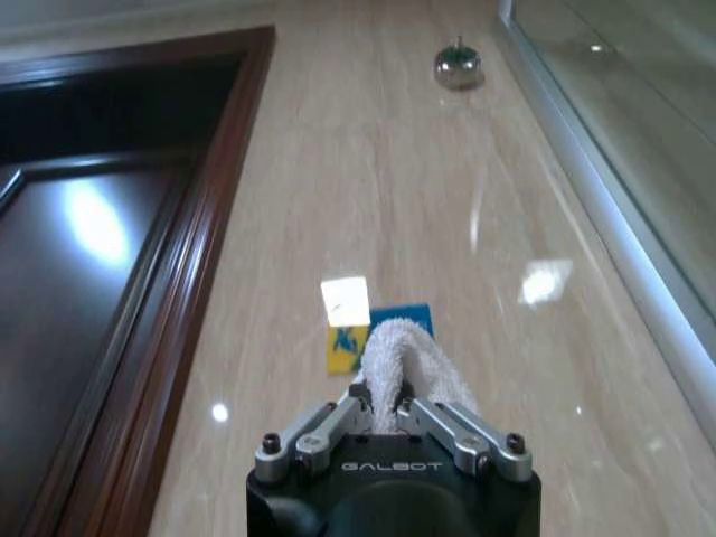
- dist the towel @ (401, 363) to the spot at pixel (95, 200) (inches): 34
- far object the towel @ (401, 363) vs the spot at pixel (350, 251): spot at pixel (350, 251)
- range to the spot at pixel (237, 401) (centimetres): 39
